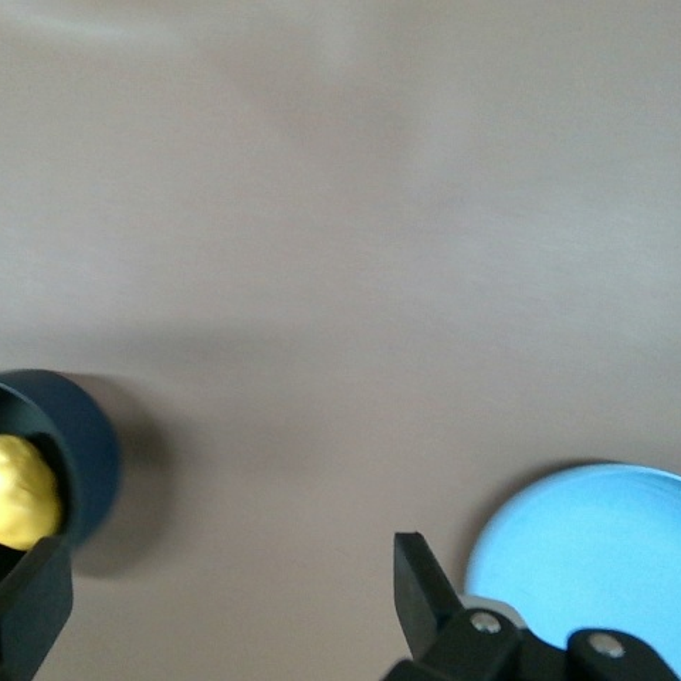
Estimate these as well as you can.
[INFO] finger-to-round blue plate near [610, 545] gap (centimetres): 35
